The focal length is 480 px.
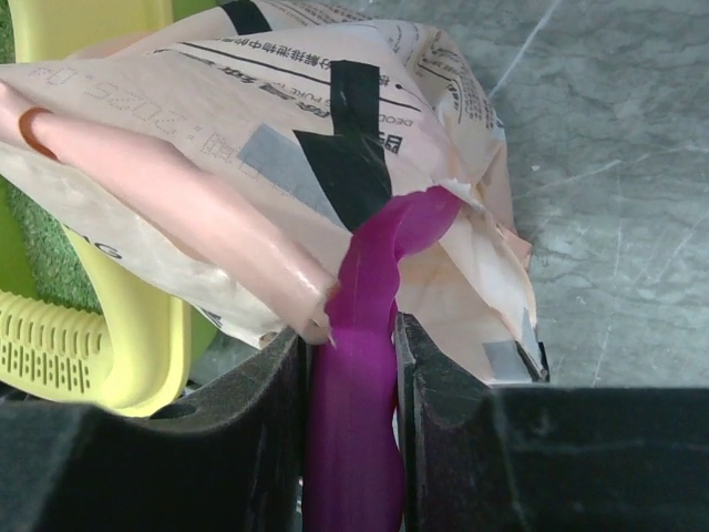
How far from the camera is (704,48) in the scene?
0.795 ft

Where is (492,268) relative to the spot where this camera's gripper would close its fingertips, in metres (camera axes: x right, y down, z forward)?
(0.055, -0.017, 0.047)

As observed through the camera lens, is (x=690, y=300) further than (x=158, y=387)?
No

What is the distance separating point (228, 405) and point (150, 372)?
27.7cm

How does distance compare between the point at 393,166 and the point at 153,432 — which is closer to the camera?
the point at 153,432

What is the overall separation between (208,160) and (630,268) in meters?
0.262

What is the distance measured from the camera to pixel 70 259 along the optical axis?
0.434 metres

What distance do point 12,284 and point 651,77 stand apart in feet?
1.743

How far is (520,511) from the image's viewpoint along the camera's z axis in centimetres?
3.2

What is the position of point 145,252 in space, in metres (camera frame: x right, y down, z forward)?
(-0.051, -0.003, 0.121)

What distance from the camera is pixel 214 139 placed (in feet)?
0.393

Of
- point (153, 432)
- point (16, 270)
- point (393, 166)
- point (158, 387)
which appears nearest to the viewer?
point (153, 432)

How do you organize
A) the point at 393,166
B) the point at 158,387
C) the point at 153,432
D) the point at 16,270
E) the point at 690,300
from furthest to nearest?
1. the point at 16,270
2. the point at 158,387
3. the point at 690,300
4. the point at 393,166
5. the point at 153,432

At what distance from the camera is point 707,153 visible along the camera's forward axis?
252 mm

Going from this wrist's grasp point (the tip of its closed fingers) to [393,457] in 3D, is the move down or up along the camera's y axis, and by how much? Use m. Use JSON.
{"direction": "down", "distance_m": 0.022}

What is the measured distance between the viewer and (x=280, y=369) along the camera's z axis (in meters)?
0.096

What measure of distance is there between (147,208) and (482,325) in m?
0.137

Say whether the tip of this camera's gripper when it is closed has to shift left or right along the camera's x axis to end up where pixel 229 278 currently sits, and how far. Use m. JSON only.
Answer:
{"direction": "left", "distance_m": 0.032}

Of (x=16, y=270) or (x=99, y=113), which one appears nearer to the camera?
(x=99, y=113)

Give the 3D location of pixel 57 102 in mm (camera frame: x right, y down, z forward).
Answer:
(-66, -36, 109)

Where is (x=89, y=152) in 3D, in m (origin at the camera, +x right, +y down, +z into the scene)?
(-0.056, -0.024, 0.104)

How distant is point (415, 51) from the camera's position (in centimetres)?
22.6

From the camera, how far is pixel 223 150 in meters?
0.118

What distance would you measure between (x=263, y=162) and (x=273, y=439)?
70 millimetres

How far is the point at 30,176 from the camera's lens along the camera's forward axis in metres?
0.114

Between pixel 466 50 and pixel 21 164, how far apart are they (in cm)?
25.3

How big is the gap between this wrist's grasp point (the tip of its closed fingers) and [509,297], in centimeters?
7.8
